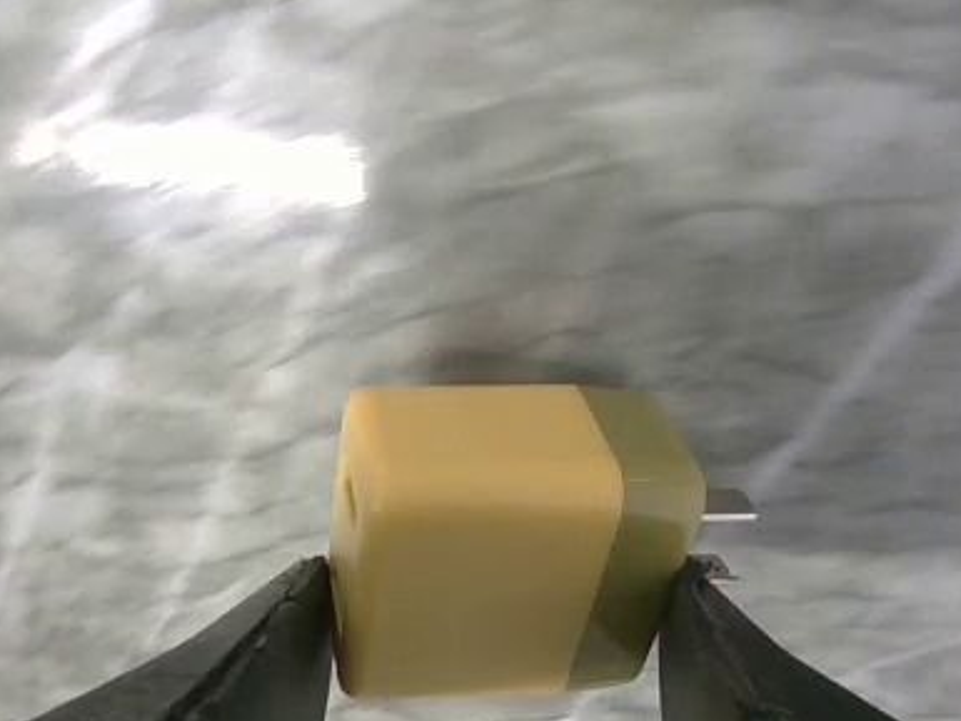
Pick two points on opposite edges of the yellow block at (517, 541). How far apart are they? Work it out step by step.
Physical size ≈ 4.4 cm
Edge pixels: (517, 387), (517, 692)
Size in the image = 692 - 387 = 305 px
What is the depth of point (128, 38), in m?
0.123
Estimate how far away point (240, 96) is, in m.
0.126
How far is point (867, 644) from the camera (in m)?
0.172
